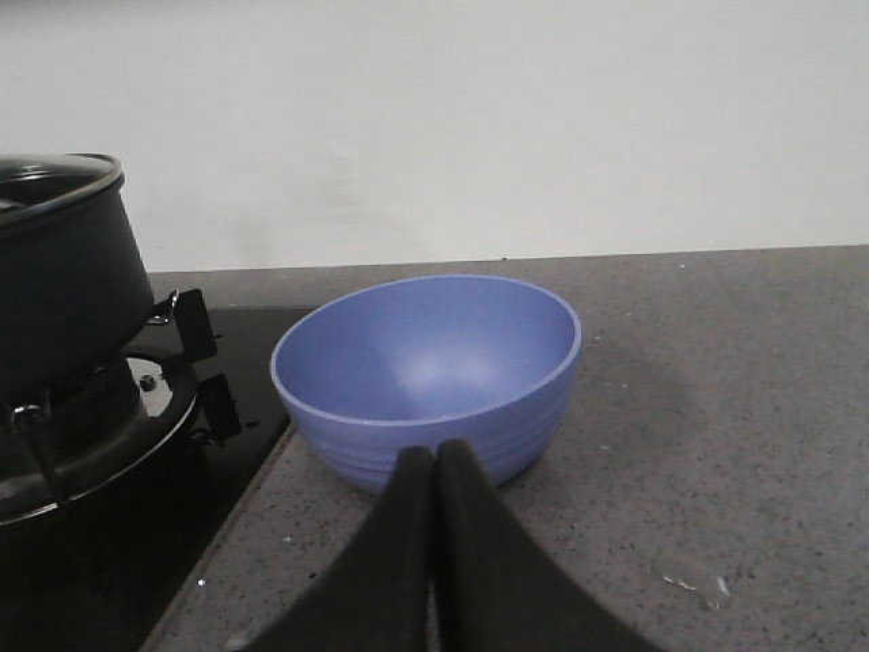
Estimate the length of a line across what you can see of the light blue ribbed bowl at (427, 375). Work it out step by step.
Real size ≈ 13.0 cm
Edge pixels: (277, 391), (575, 374)
Size in pixels = sqrt((575 - 277)^2 + (391 - 374)^2) = 298 px
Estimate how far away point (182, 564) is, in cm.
30.4
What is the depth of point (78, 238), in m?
0.335
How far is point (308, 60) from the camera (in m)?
0.555
